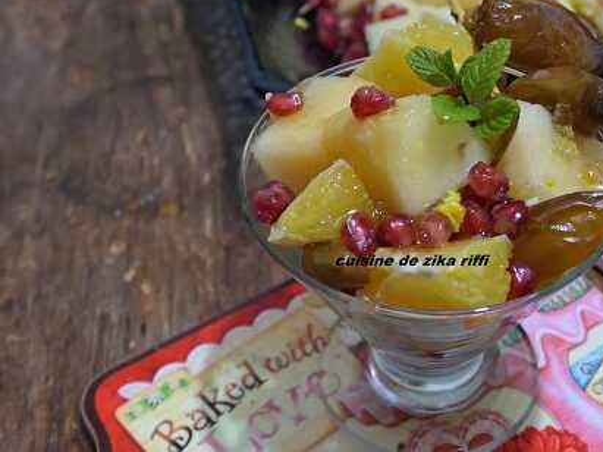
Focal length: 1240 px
Q1. Length of the orange segment at (445, 278)? A rough figure will do. Tell me briefly.
A1. Estimated 34 mm.

Q2. How long is it, the pomegranate seed at (370, 101)? A rough figure will do. Tell me briefly.
A2. My estimate is 11 mm.

Q3. How far from the mint sprig at (468, 87) is the pomegranate seed at (370, 101)? A rough figure will do. Tell me briefly.
A3. My estimate is 25 mm.

